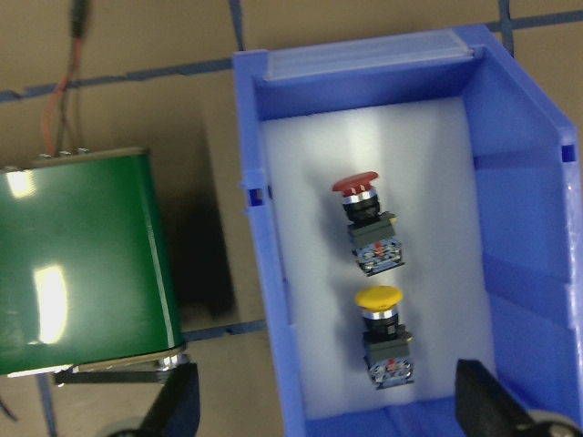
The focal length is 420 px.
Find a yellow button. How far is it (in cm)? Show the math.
Pixel: (379, 298)
Edge pixels: (354, 299), (402, 299)
Size in pixels = 402 − 354 = 48 px
Actual size ≈ 3.8 cm
Depth = focal length × actual size / size in pixels = 420 × 3.8 / 48 = 33.2 cm
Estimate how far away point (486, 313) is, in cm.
37.0
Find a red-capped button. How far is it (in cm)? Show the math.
Pixel: (355, 184)
Edge pixels: (336, 190), (377, 177)
Size in pixels = √((377 − 336)² + (190 − 177)²) = 43 px
Actual size ≈ 3.5 cm
Depth = focal length × actual size / size in pixels = 420 × 3.5 / 43 = 34.2 cm
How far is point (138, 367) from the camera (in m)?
0.328
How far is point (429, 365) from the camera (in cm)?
37.3
